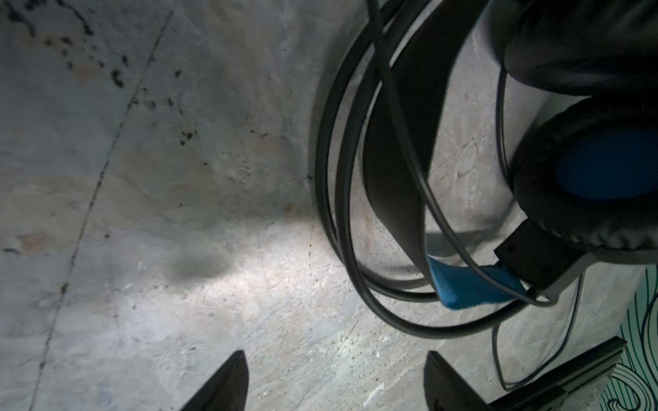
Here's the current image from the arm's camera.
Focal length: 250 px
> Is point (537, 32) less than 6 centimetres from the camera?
no
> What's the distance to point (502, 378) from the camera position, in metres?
0.270
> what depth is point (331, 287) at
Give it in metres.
0.150
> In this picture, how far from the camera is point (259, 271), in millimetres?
129
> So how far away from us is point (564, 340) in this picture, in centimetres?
30.6
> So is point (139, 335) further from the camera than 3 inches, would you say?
yes
